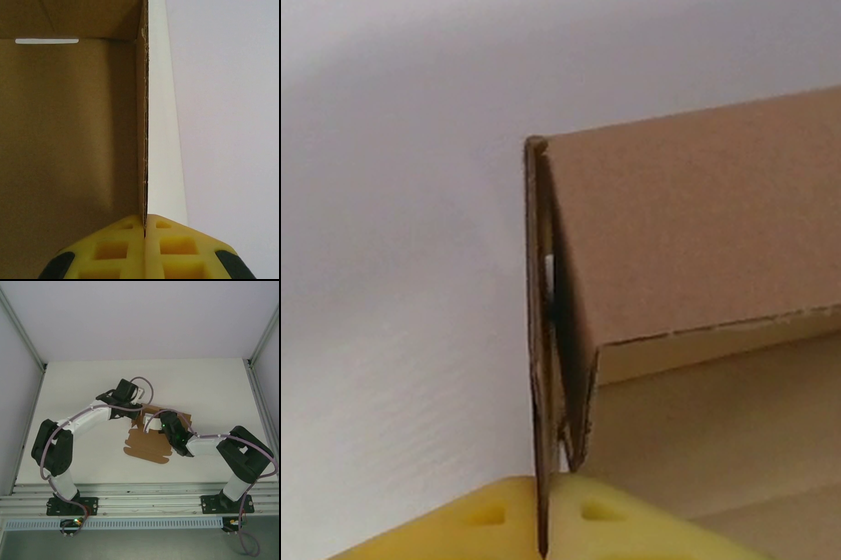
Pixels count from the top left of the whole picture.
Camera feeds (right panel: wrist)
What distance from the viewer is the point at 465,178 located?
19.8 cm

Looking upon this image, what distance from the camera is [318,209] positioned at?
7.57 inches

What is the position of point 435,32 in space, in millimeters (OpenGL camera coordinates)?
(-36, 71, -201)

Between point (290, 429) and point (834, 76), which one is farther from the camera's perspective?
point (834, 76)

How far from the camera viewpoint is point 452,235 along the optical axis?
19.6 cm

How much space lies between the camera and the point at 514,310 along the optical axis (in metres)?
0.20

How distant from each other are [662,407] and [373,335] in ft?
0.26

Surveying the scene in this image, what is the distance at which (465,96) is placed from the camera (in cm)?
20.0

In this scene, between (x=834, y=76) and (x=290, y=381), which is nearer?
(x=290, y=381)

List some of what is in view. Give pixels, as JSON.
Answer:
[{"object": "paper box", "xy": [820, 215]}]

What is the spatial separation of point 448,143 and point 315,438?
87 mm

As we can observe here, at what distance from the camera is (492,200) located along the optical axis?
7.82 inches

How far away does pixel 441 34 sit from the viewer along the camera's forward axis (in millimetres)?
201

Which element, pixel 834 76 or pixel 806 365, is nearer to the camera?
pixel 806 365

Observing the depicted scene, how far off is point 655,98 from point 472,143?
5.5cm

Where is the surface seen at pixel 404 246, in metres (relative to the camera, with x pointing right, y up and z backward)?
(-0.043, 0.009, -0.194)

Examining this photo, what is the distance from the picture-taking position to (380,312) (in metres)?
0.19

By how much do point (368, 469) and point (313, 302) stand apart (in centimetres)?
4.6
